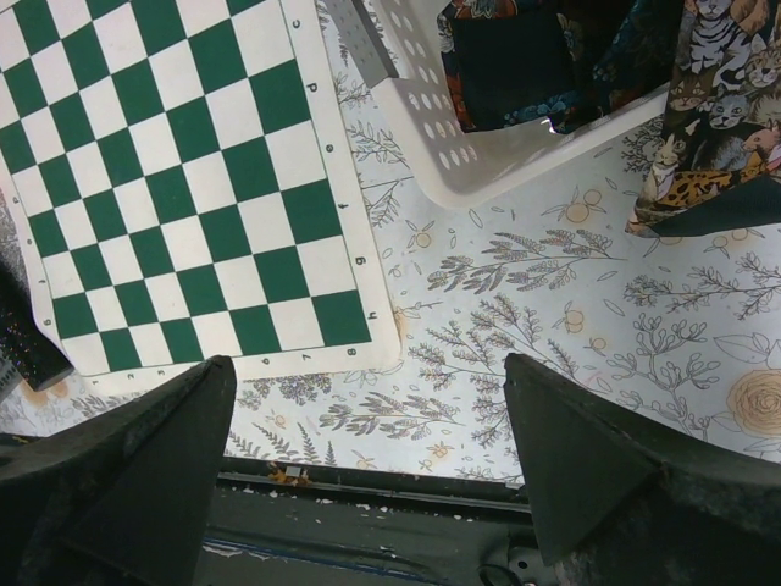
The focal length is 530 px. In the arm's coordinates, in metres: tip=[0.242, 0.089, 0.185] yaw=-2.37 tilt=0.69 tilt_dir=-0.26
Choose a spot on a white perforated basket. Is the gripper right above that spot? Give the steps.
White perforated basket: at (471, 165)
Where the gripper would land: (492, 244)
Error right in the picture ~ -0.006 m
Error up in the picture ~ 0.047 m
Picture right, in the arm's axes = (cos(yaw), sin(yaw)) = (cos(-2.37), sin(-2.37)) = (-0.717, -0.697)
Picture up, in the arm's axes = (-sin(yaw), cos(yaw)) = (0.697, -0.717)
Move = error right * picture right + error up * picture up = -0.006 * (-0.717, -0.697) + 0.047 * (0.697, -0.717) = (0.037, -0.030) m
Target = tip + move = (0.242, 0.089) + (0.037, -0.030) = (0.279, 0.059) m
Length of the move = sqrt(0.037**2 + (-0.030)**2) = 0.048 m
Lined up (within 0.02 m)? 0.048 >= 0.02, so no
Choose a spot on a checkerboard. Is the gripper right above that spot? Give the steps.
Checkerboard: at (155, 110)
Where the gripper would land: (492, 244)
Error right in the picture ~ -0.241 m
Error up in the picture ~ 0.081 m
Picture right, in the arm's axes = (cos(yaw), sin(yaw)) = (cos(-2.37), sin(-2.37)) = (-0.717, -0.697)
Picture up, in the arm's axes = (-sin(yaw), cos(yaw)) = (0.697, -0.717)
Move = error right * picture right + error up * picture up = -0.241 * (-0.717, -0.697) + 0.081 * (0.697, -0.717) = (0.229, 0.110) m
Target = tip + move = (0.242, 0.089) + (0.229, 0.110) = (0.471, 0.199) m
Length of the move = sqrt(0.229**2 + 0.110**2) = 0.254 m
Lined up (within 0.02 m)? 0.254 >= 0.02, so no
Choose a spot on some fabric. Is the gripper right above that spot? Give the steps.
Fabric: at (774, 110)
Where the gripper would land: (492, 244)
Error right in the picture ~ 0.106 m
Error up in the picture ~ 0.069 m
Picture right, in the arm's axes = (cos(yaw), sin(yaw)) = (cos(-2.37), sin(-2.37)) = (-0.717, -0.697)
Picture up, in the arm's axes = (-sin(yaw), cos(yaw)) = (0.697, -0.717)
Move = error right * picture right + error up * picture up = 0.106 * (-0.717, -0.697) + 0.069 * (0.697, -0.717) = (-0.028, -0.123) m
Target = tip + move = (0.242, 0.089) + (-0.028, -0.123) = (0.214, -0.034) m
Length of the move = sqrt((-0.028)**2 + (-0.123)**2) = 0.126 m
Lined up (within 0.02 m)? 0.126 >= 0.02, so no
